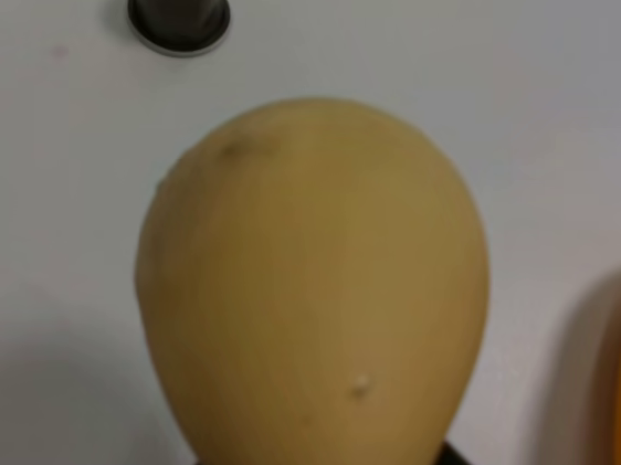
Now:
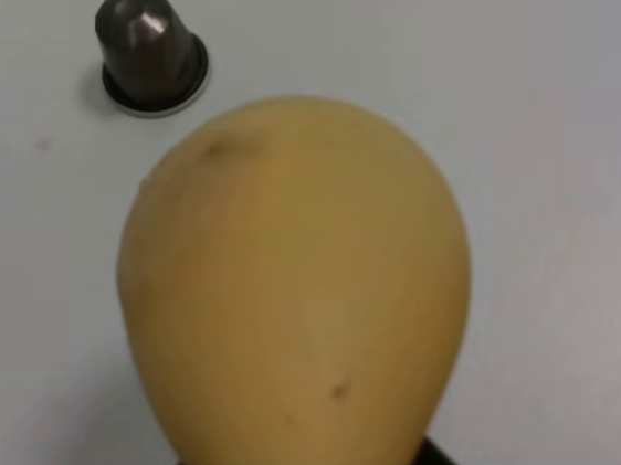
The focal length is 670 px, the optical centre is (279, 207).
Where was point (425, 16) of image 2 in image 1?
[423, 33]
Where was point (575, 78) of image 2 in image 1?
[530, 120]
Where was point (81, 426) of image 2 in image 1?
[64, 318]
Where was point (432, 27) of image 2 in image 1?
[427, 44]
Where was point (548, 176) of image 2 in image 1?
[495, 194]
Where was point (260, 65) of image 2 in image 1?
[275, 35]
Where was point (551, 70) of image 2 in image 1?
[514, 108]
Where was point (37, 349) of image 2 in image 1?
[29, 241]
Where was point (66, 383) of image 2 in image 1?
[55, 278]
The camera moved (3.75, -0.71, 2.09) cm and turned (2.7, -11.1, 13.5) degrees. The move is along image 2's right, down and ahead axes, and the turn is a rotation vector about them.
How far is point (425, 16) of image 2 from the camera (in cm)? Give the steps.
In image 1: (423, 33)
Lens distortion: small
Corrected for the turn = (423, 33) rotated by (-2.7, 11.1, -13.5) degrees = (518, 12)
Shift in x = 518 - 425 = 93 px
Pixels from centre = 518 - 279 = 239 px
Depth = (focal length * move right - pixels from centre * move ahead) / shift = (670 * 3.75 - 239 * 2.09) / 93 = (2512.5 - 499.51) / 93 = 2012.99 / 93 = 21.6 cm
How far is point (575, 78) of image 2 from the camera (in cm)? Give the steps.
In image 1: (530, 120)
Lens distortion: small
Corrected for the turn = (530, 120) rotated by (-2.7, 11.1, -13.5) degrees = (661, 68)
Shift in x = 661 - 575 = 86 px
Pixels from centre = 661 - 279 = 382 px
Depth = (focal length * move right - pixels from centre * move ahead) / shift = (670 * 3.75 - 382 * 2.09) / 86 = (2512.5 - 798.38) / 86 = 1714.12 / 86 = 19.9 cm
